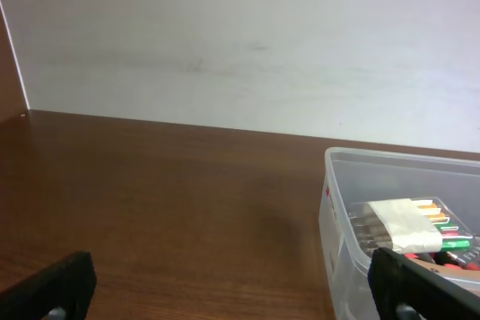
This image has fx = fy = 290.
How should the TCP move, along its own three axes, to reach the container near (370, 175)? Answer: 16.5 cm right, 9.7 cm down and 23.9 cm forward
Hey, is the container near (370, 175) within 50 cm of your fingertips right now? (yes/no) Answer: Yes
